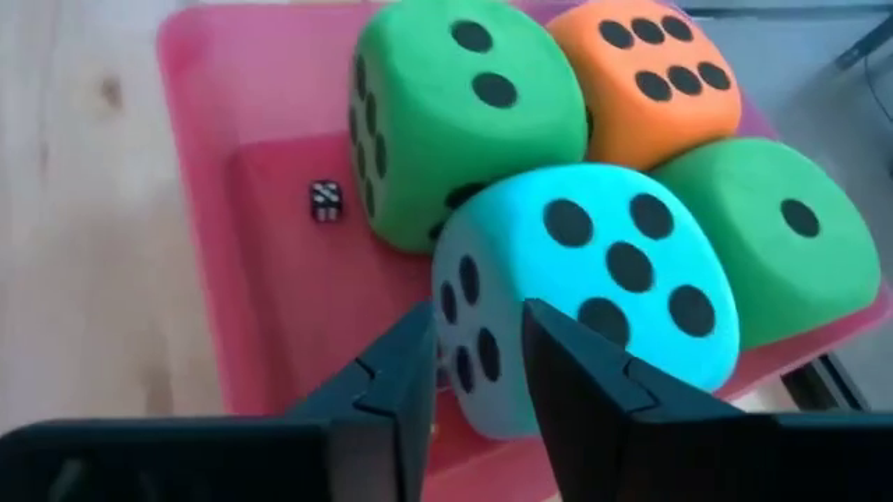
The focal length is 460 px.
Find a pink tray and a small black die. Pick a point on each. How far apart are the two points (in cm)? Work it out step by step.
Pink tray: at (311, 287), depth ~ 19.3 cm
Small black die: at (327, 197), depth ~ 19.9 cm
Offset across the image ~ 3.9 cm
Depth offset = 19.9 - 19.3 = 0.6 cm
Straight-line distance = sqrt(offset across the image**2 + depth offset**2) = sqrt(3.9**2 + 0.6**2) = 3.9 cm
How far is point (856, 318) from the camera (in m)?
0.17
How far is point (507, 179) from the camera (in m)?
0.15
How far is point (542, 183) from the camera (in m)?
0.14
